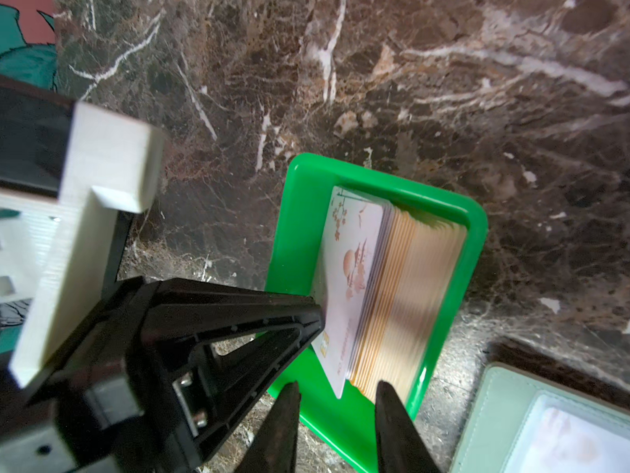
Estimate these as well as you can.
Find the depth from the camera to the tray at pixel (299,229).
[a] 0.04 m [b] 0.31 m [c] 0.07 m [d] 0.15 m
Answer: d
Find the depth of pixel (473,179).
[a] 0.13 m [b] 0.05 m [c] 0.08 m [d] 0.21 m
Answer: a
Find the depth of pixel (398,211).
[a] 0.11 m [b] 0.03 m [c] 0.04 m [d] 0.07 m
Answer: a
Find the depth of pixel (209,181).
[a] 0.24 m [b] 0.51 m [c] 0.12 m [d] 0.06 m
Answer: a
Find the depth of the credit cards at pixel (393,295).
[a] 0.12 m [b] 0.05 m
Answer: a
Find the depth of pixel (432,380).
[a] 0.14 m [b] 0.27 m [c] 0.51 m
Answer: a
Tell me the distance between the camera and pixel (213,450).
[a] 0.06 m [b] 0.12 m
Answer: b
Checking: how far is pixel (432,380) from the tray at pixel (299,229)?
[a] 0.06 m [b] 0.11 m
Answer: b
